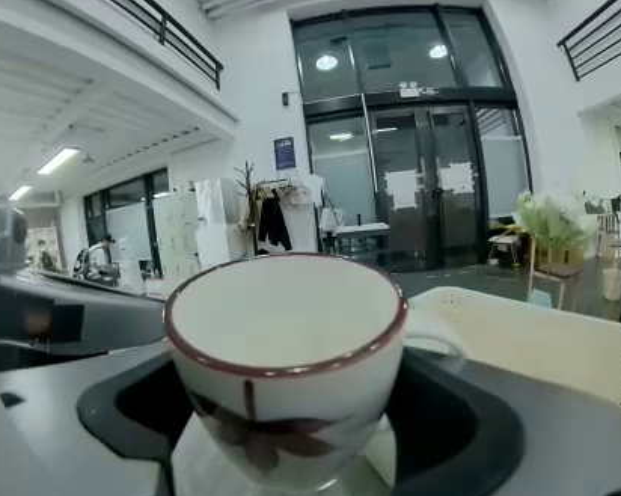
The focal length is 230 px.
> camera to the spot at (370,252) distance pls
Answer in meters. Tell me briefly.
The estimated depth of the spot at (370,252) from the camera is 3.41 m.
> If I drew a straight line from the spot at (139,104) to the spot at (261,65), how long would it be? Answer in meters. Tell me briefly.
The spot at (261,65) lies at a distance from the spot at (139,104) of about 1.95 m.
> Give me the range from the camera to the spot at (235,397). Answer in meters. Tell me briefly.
The spot at (235,397) sits 0.08 m from the camera.
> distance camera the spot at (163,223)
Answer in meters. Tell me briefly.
The spot at (163,223) appears at a camera distance of 3.09 m.
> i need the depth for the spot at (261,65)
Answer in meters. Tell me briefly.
From the viewpoint of this photo, the spot at (261,65) is 2.91 m away.
